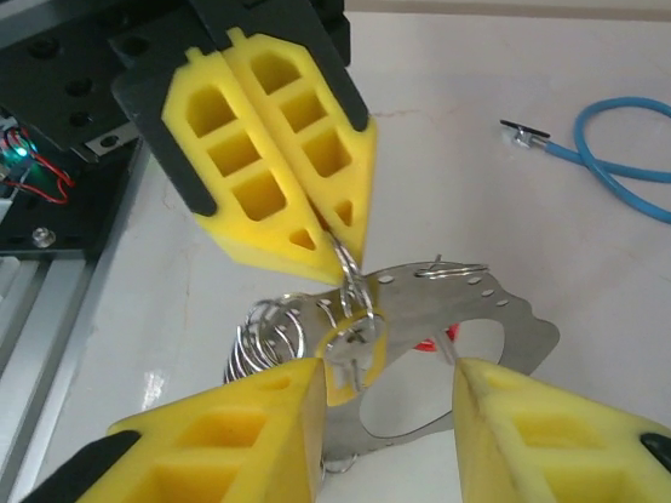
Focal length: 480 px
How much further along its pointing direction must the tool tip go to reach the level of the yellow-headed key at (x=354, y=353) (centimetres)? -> 2.9 centimetres
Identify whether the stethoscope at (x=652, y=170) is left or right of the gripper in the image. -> Right
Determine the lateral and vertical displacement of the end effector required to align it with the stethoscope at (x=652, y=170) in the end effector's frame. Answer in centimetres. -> Right 23.4 centimetres, then down 8.3 centimetres
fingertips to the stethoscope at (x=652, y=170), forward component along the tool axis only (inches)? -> 12.8 inches
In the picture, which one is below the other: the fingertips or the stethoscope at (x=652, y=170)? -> The fingertips
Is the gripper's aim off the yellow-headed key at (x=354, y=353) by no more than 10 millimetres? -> No
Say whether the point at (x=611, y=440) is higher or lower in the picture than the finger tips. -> Lower
